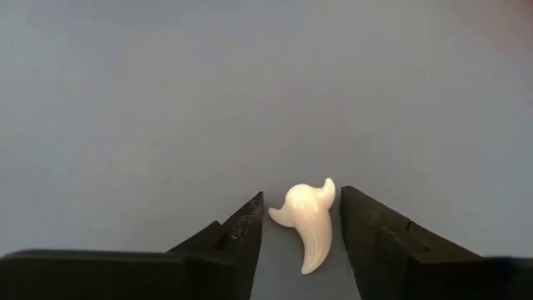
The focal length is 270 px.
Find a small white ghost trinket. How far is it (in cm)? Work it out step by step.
Pixel: (302, 215)
Opposite edges: (294, 186), (329, 249)
Size in the image = √((329 − 294)² + (249 − 186)²) = 72 px
Physical size ≈ 2.6 cm
Depth = focal length × physical size ÷ size in the image = 270 × 2.6 ÷ 72 = 9.8 cm
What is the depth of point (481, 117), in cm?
11.7
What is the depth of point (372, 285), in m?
0.07
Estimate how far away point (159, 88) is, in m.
0.12
